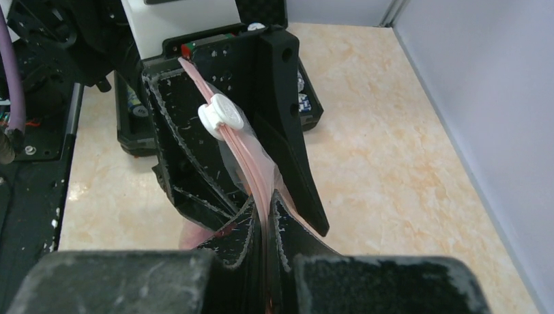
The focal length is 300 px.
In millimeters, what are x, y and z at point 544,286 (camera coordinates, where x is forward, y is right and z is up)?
(494, 449, -217)

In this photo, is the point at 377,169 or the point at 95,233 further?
the point at 377,169

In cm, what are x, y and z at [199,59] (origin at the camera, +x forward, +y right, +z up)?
(14.2, -3.7, 4.7)

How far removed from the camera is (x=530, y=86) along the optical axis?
497 mm

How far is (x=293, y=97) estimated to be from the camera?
0.171 m

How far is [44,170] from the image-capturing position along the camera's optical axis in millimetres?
427

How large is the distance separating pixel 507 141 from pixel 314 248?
0.620 m

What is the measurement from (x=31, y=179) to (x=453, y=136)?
768 millimetres

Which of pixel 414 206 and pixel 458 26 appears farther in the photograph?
pixel 458 26

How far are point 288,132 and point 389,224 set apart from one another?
1.295 feet

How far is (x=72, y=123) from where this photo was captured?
473 millimetres

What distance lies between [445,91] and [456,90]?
0.029 m

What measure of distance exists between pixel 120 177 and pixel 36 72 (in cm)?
17.5

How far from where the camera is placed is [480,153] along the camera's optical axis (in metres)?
0.592

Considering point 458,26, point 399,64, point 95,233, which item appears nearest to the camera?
point 95,233

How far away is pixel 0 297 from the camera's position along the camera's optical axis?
0.346 m

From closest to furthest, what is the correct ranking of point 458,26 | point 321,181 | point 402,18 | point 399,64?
1. point 321,181
2. point 458,26
3. point 399,64
4. point 402,18

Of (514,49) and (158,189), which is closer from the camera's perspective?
(158,189)

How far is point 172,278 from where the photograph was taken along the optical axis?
0.104 feet

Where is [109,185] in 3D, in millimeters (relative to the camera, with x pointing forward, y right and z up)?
(439, -252, -43)

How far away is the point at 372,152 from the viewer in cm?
56.5

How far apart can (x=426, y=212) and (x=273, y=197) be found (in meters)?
0.482

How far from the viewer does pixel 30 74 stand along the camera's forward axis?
37.5 centimetres
